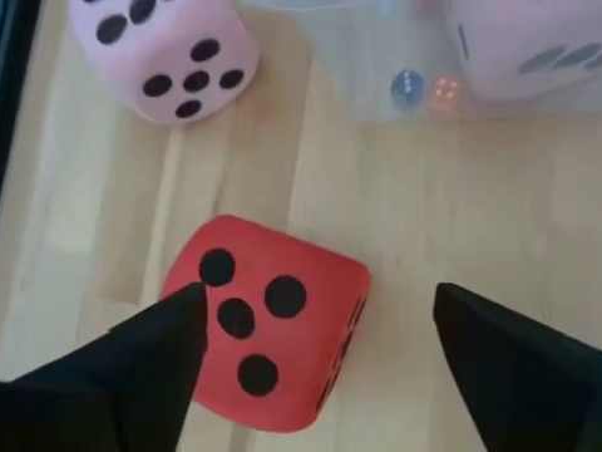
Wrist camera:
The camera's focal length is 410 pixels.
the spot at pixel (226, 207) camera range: 25 centimetres.
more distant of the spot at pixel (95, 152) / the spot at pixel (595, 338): The spot at pixel (95, 152).
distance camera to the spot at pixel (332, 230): 23 centimetres.
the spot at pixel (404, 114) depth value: 23 centimetres.
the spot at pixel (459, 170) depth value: 22 centimetres.
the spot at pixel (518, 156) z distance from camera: 21 centimetres.
